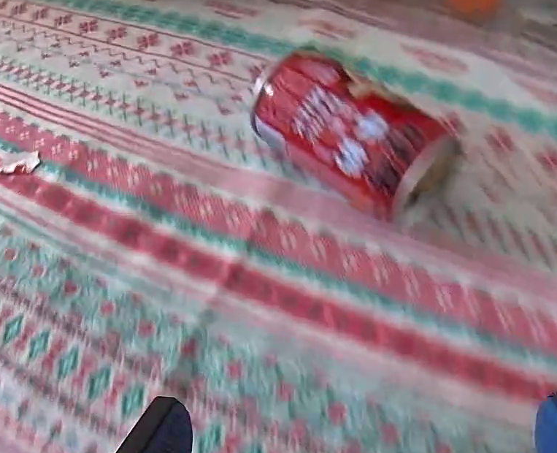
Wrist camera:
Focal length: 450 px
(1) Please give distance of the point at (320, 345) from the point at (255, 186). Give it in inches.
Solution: 3.2 in.
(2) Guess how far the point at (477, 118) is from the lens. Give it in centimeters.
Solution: 25.2 cm.
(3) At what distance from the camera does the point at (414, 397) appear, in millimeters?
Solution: 180 mm.
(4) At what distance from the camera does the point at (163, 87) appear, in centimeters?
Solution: 28.6 cm.
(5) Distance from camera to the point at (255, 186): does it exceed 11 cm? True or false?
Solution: True.
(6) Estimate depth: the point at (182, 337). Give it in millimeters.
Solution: 201 mm.
